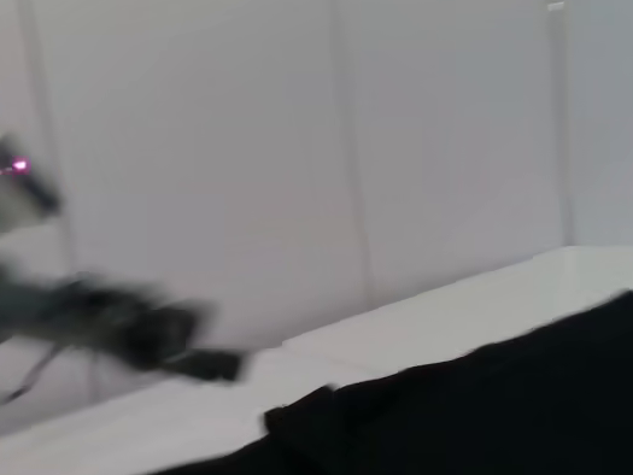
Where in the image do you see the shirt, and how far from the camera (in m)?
[543, 421], 0.547 m

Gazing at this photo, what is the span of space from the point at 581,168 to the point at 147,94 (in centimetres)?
68.8

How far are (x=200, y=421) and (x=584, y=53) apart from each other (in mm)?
816

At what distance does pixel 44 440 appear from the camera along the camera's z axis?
70.0cm

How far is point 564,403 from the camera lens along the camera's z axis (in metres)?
0.573

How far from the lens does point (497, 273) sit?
1103 millimetres

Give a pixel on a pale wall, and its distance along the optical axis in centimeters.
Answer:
(277, 119), 94.3 centimeters

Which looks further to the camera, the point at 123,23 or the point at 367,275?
the point at 367,275

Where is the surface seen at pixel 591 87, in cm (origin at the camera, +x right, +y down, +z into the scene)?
(41.6, -22.7, 112.6)

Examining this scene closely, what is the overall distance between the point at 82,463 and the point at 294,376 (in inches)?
9.14

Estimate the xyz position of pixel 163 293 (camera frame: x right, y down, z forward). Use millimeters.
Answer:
(-185, 68, 878)

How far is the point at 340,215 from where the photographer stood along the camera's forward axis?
999 millimetres

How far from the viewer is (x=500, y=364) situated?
26.81 inches

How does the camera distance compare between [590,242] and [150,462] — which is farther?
[590,242]

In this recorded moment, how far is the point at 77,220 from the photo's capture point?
2.707 ft

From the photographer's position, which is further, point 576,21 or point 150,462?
point 576,21

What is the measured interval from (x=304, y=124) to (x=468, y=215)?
307 mm

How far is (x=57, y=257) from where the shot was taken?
0.816m

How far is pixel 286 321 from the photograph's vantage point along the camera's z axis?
3.163ft
